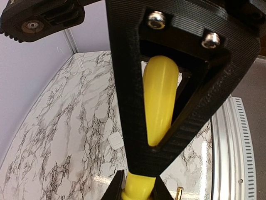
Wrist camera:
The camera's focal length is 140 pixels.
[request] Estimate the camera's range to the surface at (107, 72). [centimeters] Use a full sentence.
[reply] The camera depth at the surface at (107, 72) is 58.1 cm.
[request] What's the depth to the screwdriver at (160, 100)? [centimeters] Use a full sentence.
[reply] The screwdriver at (160, 100) lies at roughly 5.8 cm from the camera.
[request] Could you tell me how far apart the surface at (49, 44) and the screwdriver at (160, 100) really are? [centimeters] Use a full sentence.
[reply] The segment joining the surface at (49, 44) and the screwdriver at (160, 100) has a length of 78.1 cm.
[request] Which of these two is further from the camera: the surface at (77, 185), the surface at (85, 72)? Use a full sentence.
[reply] Between the surface at (77, 185) and the surface at (85, 72), the greater distance from the camera belongs to the surface at (85, 72).
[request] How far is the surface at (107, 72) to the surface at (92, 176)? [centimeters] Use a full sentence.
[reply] The vector from the surface at (107, 72) to the surface at (92, 176) has a length of 41.4 cm.
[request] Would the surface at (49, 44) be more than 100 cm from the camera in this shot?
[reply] Nope
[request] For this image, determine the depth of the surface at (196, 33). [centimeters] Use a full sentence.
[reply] Looking through the camera, the surface at (196, 33) is about 4.2 cm away.
